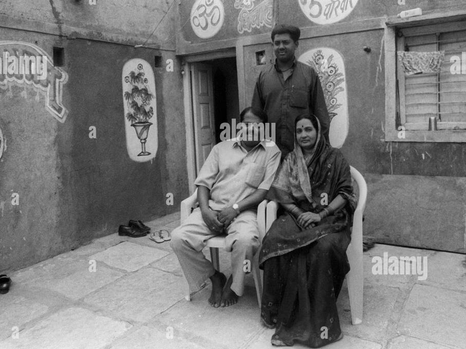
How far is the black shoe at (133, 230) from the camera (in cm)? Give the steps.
Edge pixels: (118, 229), (146, 235)
Physical span parallel to the image plane ~ 36.1 cm
Span in pixels = sqrt((146 - 118)**2 + (235 - 229)**2) = 29 px
Focal length ~ 400 px
Distance = focal length * physical span / span in pixels = 400 * 36.1 / 29 = 497.9 cm
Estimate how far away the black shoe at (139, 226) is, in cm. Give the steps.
Edge pixels: (128, 220), (150, 229)
Physical span parallel to the image plane ~ 29.3 cm
Span in pixels = sqrt((150 - 128)**2 + (229 - 220)**2) = 24 px
Distance = focal length * physical span / span in pixels = 400 * 29.3 / 24 = 488.3 cm
